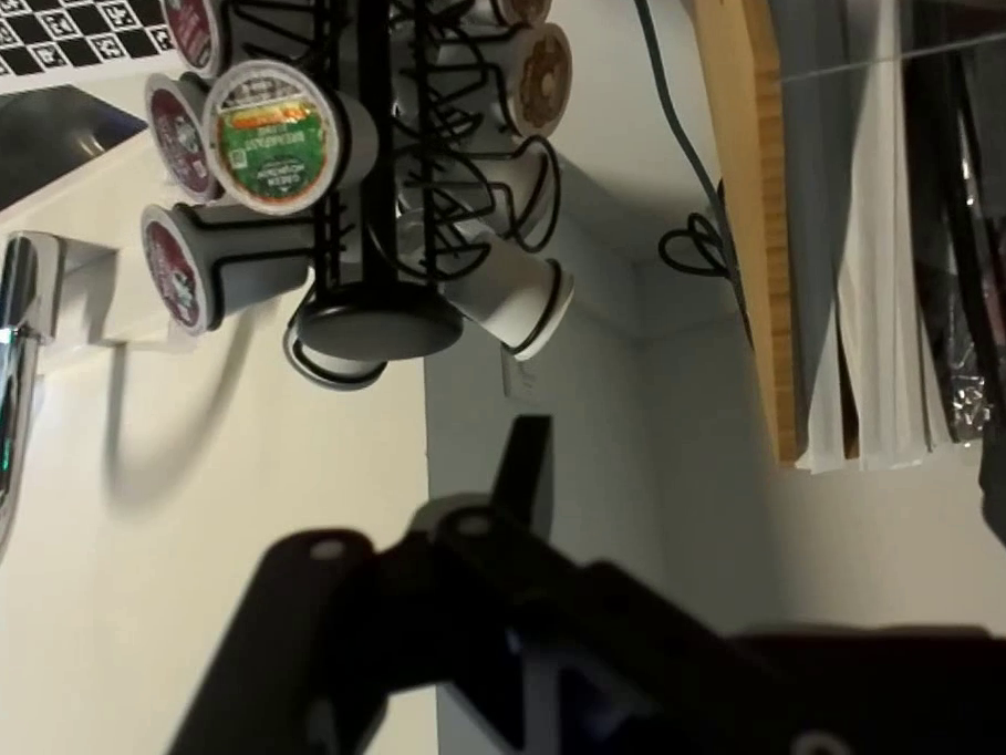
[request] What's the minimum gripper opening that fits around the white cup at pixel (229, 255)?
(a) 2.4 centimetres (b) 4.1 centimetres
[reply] b
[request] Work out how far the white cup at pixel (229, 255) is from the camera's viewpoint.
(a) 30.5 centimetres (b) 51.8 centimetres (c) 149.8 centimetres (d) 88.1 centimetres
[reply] a
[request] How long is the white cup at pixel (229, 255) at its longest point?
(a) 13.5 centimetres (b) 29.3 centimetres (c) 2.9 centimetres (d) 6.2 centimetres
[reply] d
